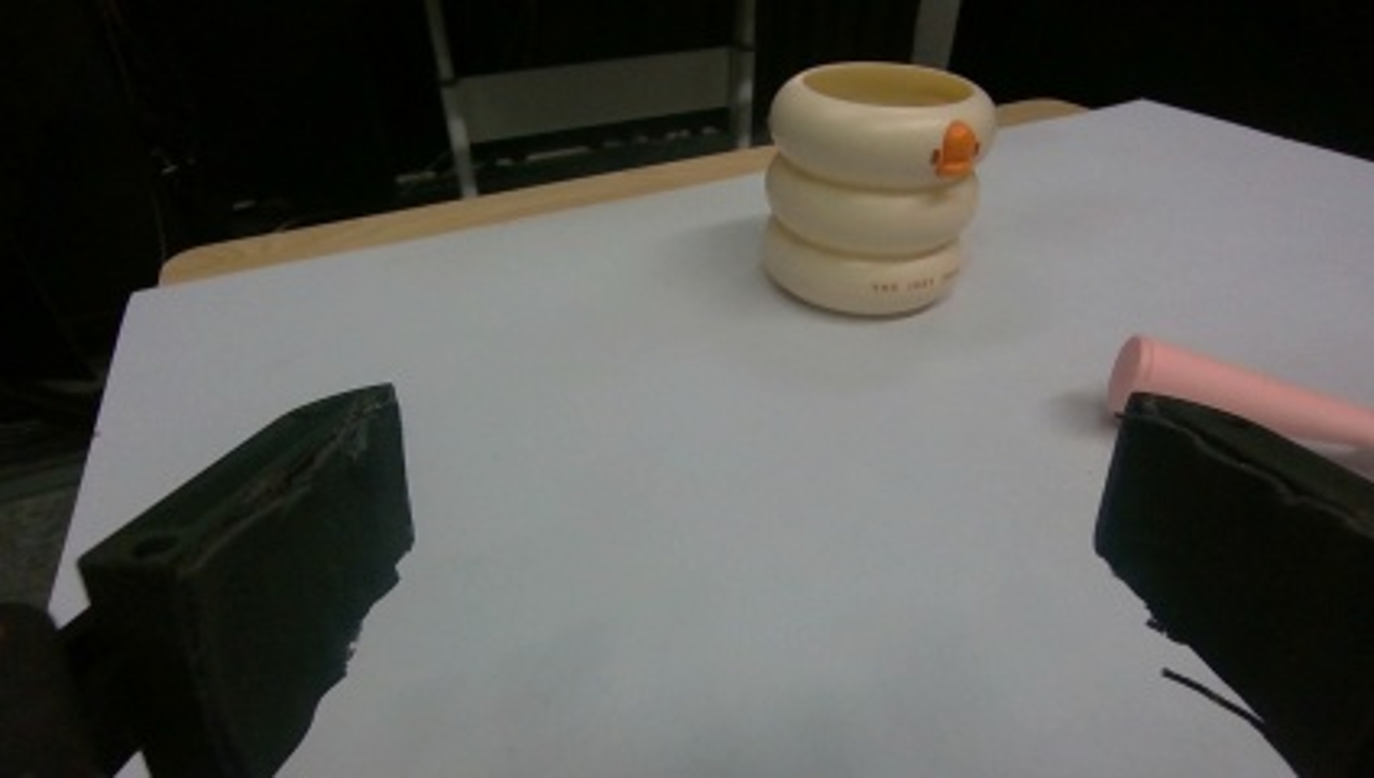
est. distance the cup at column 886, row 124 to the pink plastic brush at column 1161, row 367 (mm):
143
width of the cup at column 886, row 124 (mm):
97
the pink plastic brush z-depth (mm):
262
